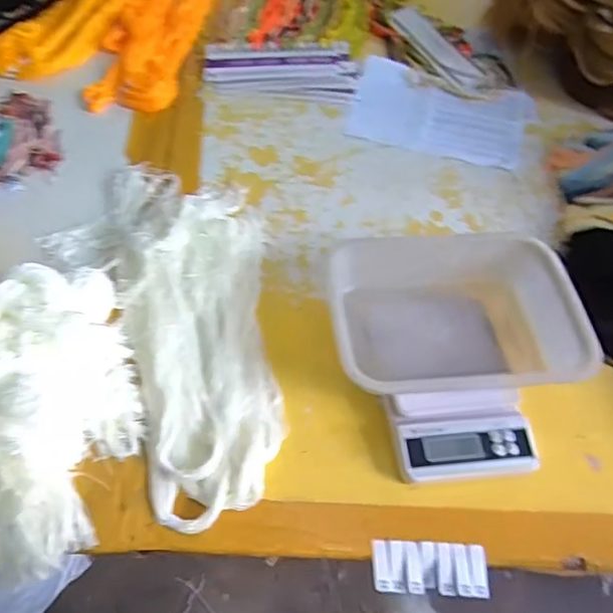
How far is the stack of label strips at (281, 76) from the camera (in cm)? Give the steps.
Edge pixels: (202, 72), (360, 72)
Real span ≈ 28.6 cm
Apparent span = 360 - 202 = 158 px
Focal length ≈ 560 px
Depth = focal length * real span / apparent span = 560 * 28.6 / 158 = 101.4 cm
